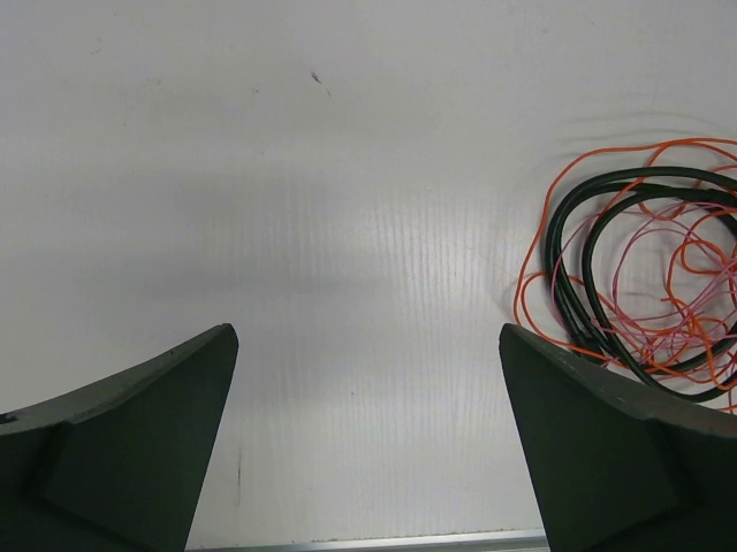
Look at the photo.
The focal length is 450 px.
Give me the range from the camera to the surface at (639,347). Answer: 28.0 centimetres.
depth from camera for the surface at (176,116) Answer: 24.3 centimetres.
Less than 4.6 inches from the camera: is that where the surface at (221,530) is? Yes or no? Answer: No.
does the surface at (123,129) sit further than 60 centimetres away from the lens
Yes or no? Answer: No.
